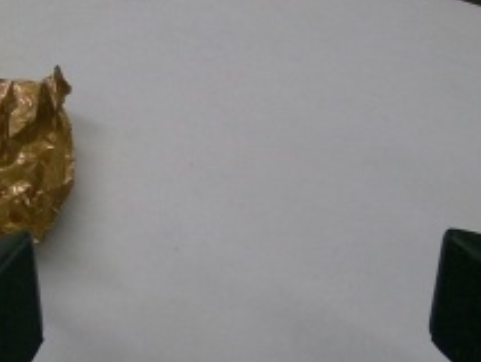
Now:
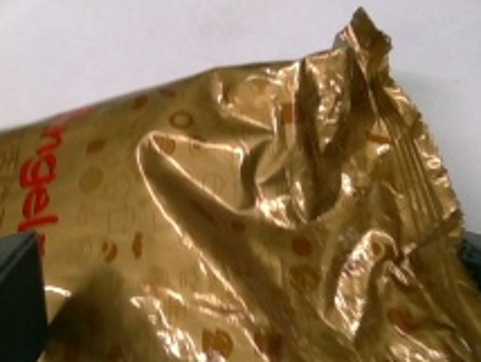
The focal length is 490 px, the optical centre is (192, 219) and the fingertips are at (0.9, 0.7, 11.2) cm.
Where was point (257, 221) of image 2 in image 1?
out of view
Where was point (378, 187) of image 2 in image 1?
[38, 163]
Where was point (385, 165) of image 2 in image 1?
[48, 154]
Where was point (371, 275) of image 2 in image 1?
[12, 198]
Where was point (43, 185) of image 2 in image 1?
out of view
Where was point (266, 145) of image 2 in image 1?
out of view
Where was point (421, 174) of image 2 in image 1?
[63, 161]
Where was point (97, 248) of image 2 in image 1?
out of view
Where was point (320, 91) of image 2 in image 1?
[18, 101]
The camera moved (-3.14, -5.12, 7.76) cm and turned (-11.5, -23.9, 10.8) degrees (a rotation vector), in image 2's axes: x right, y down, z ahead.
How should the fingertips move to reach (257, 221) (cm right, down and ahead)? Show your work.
Same point in image 1: out of view, so can't triangulate
Estimated depth ≈ 10.9 cm
Right of the camera = (x - centre x) * depth / focal length = (257 - 192) * 10.9 / 490 = 1.4 cm
Down from the camera = (y - centre y) * depth / focal length = (221 - 219) * 10.9 / 490 = 0.0 cm
Offset = (right, down, depth) - fingertips = (1.4, 0.0, 10.9) - (0.9, 0.7, 11.2) = (0.5, -0.7, -0.3) cm
Would the fingertips close on that exact spot? yes
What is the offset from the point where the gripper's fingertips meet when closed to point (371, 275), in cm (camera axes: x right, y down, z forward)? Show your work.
Same point in image 1: (12, 198)
Lens distortion: small
Without the rotation = (12, 198) rotated by (11.5, 23.9, -10.8) degrees = (212, 115)
Shift in y = 115 - 275 = -160 px
Pixels from centre = 115 - 219 = -104 px
Depth = (focal length * move down - pixels from centre * move ahead) / shift = (490 * (-5.12) - (-104) * 7.76) / (-160) = (-2508.8 - (-807.04)) / (-160) = -1701.76 / (-160) = 10.6 cm
Right of the camera = (x - centre x) * depth / focal length = (371 - 192) * 10.6 / 490 = 3.9 cm
Down from the camera = (y - centre y) * depth / focal length = (275 - 219) * 10.6 / 490 = 1.2 cm
Offset = (right, down, depth) - fingertips = (3.9, 1.2, 10.6) - (0.9, 0.7, 11.2) = (3.0, 0.5, -0.6) cm
Would the fingertips close on that exact spot? maybe
